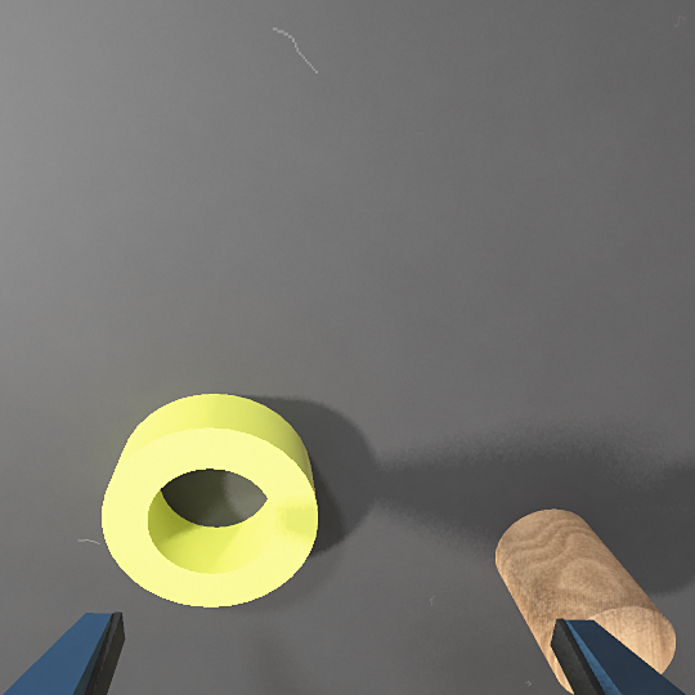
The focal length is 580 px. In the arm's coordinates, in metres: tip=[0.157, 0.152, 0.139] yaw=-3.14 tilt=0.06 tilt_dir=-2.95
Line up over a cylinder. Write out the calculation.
Cylinder: at (578, 586)
Going straight down, the gripper lands at: (312, 465)
Gap right in the picture ≈ 0.065 m
Gap up in the picture ≈ -0.018 m
Picture right, in the arm's axes = (cos(yaw), sin(yaw)) = (cos(-3.14), sin(-3.14)) = (-1.000, -0.002)
Picture up, in the arm's axes = (-sin(yaw), cos(yaw)) = (0.002, -1.000)
Move = gap right × picture right + gap up × picture up = 0.065 × (-1.000, -0.002) + (-0.018) × (0.002, -1.000) = (-0.065, 0.018) m
New position = tip + move = (0.157, 0.152) + (-0.065, 0.018) = (0.092, 0.170) m
Length of the move = √((-0.065)² + 0.018²) = 0.067 m
Lined up before the move (within 0.02 m)? 0.067 ≥ 0.02, so no
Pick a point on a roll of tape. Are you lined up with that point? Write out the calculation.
Roll of tape: at (200, 550)
Going straight down, the gripper lands at: (312, 465)
Gap right in the picture ≈ -0.032 m
Gap up in the picture ≈ -0.020 m
Picture right, in the arm's axes = (cos(yaw), sin(yaw)) = (cos(-3.14), sin(-3.14)) = (-1.000, -0.002)
Picture up, in the arm's axes = (-sin(yaw), cos(yaw)) = (0.002, -1.000)
Move = gap right × picture right + gap up × picture up = -0.032 × (-1.000, -0.002) + (-0.020) × (0.002, -1.000) = (0.032, 0.020) m
New position = tip + move = (0.157, 0.152) + (0.032, 0.020) = (0.189, 0.172) m
Length of the move = √(0.032² + 0.020²) = 0.038 m
Lined up (within 0.02 m)? 0.038 ≥ 0.02, so no
